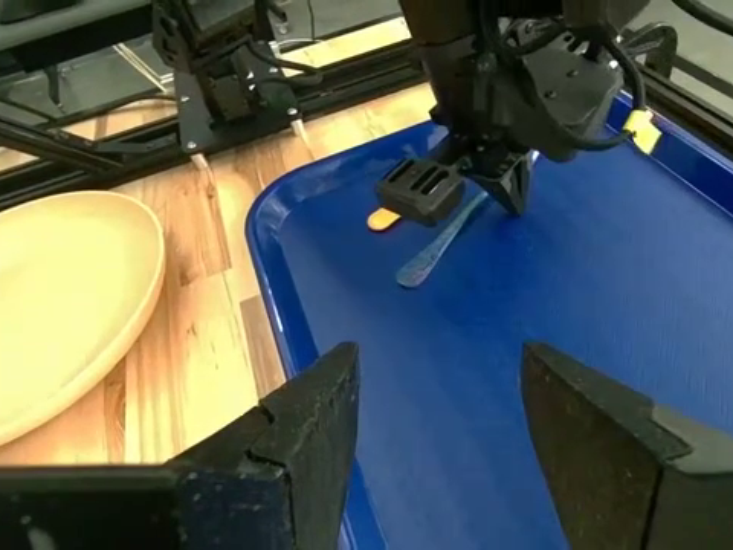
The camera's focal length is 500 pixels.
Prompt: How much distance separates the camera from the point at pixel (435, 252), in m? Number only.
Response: 0.371

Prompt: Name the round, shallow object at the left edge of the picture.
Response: A plate or shallow bowl

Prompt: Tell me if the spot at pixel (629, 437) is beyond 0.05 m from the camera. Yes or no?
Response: yes

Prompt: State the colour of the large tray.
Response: The tray is blue.

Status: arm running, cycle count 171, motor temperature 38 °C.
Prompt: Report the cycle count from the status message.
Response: 171 cycles

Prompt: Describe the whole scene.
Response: A black two-fingered gripper in the foreground reaches over a blue tray on a wooden surface. Another black robot arm is over the far part of the tray, near a bluish utensil handle and a small orange object. A pale round dish sits to the left, and black metal framing runs along the back.

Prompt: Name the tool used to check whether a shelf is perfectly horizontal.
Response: A spirit level

